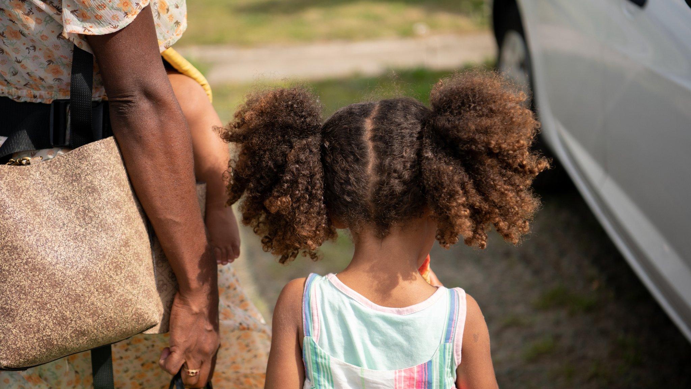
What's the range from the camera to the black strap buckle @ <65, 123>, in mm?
1178 millimetres.
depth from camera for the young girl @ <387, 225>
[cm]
117.8 centimetres.
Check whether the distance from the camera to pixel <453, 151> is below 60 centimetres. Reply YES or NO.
NO.
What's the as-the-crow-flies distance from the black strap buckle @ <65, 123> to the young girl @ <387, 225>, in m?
0.436 metres.
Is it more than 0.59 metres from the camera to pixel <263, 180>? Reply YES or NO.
YES.
